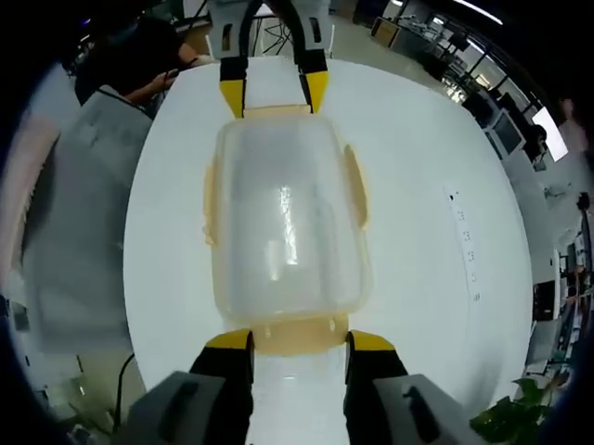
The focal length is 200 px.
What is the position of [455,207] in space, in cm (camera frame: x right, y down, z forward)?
(31.8, -5.9, 29.8)

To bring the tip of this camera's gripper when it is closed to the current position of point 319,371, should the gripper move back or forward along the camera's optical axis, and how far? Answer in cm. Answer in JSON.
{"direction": "forward", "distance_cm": 7.3}

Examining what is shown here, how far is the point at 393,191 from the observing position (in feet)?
0.917

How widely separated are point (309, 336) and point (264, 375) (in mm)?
142

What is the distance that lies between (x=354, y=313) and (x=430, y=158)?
348 mm

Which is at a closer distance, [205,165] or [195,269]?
[195,269]

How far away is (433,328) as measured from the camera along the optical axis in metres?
0.230

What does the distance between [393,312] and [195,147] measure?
0.387 m

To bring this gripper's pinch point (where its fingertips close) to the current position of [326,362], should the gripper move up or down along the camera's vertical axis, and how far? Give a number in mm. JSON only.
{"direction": "down", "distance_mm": 102}

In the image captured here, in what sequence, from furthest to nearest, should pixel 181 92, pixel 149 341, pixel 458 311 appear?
1. pixel 181 92
2. pixel 458 311
3. pixel 149 341

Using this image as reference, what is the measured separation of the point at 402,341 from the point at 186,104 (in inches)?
22.55

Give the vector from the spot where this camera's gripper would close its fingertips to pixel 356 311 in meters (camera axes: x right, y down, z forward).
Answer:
(0.063, 0.040, 0.097)

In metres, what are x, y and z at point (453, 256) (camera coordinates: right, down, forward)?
(0.278, 0.036, 0.268)

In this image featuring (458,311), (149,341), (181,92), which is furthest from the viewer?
(181,92)

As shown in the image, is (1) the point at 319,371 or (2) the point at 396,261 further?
(2) the point at 396,261

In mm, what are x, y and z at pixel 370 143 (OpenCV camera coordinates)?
(129, -165, 302)

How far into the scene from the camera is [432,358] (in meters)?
0.217

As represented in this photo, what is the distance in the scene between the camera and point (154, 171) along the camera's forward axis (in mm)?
240

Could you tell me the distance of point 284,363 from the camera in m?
0.199

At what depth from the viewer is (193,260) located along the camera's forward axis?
217 millimetres

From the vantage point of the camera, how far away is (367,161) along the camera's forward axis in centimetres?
28.8

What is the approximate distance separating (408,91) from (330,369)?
717 mm

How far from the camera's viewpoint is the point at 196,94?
0.296 meters

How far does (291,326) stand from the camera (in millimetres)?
109

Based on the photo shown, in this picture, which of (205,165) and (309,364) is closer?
(309,364)

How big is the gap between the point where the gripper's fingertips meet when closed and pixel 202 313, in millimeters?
152

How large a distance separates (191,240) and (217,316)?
0.329 feet
